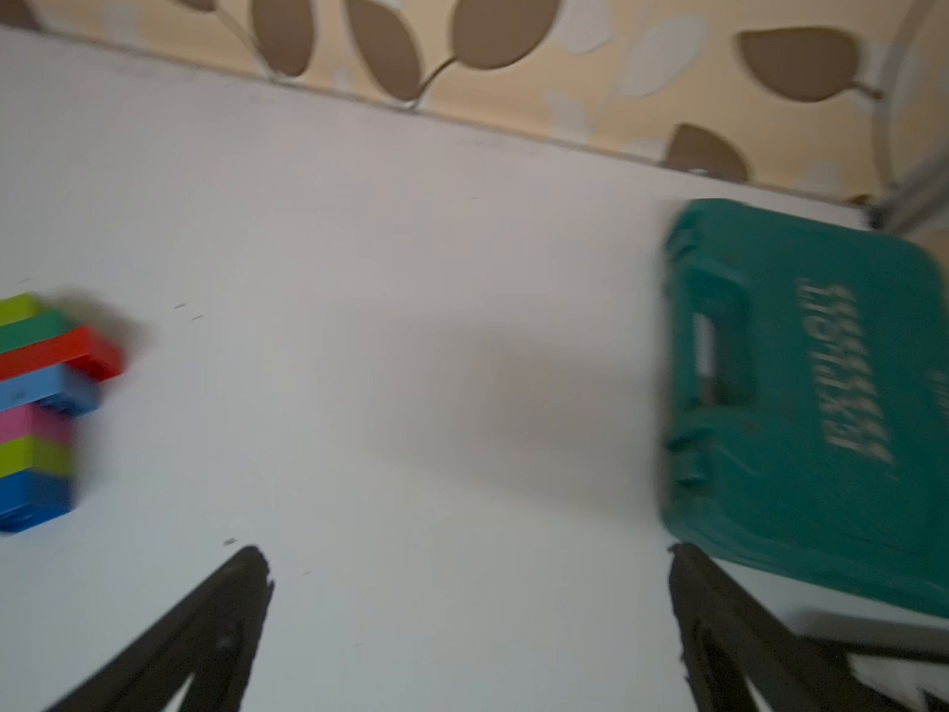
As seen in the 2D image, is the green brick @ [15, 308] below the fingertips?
No.
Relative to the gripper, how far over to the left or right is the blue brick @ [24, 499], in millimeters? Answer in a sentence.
The side-to-side move that centers the gripper on the blue brick @ [24, 499] is 238 mm left.
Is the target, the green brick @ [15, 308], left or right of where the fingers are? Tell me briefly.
Measured against the claw, the green brick @ [15, 308] lies left.
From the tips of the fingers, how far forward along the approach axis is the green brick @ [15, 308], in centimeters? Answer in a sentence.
The gripper's remaining advance to be level with the green brick @ [15, 308] is 18.5 cm.
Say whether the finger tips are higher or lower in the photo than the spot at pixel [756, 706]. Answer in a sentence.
The finger tips are higher in the photo.
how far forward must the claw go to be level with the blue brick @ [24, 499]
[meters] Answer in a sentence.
The remaining forward travel before the fingers are even with the blue brick @ [24, 499] is 0.098 m.
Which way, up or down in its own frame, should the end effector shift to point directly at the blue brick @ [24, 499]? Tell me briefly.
You'd move down.
